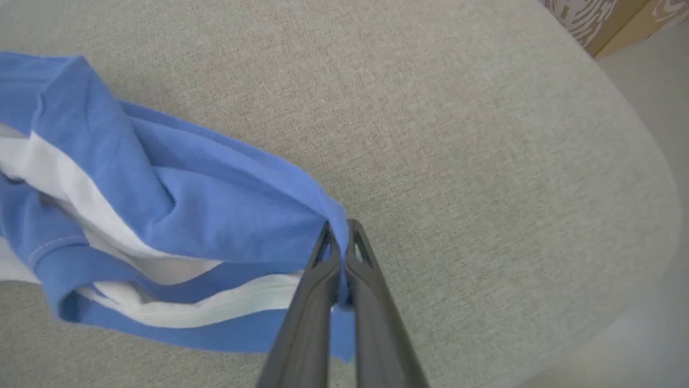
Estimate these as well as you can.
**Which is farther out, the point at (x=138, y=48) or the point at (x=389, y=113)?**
The point at (x=138, y=48).

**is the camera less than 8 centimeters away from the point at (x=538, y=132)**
No.

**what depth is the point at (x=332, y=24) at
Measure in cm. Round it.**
21 centimeters.

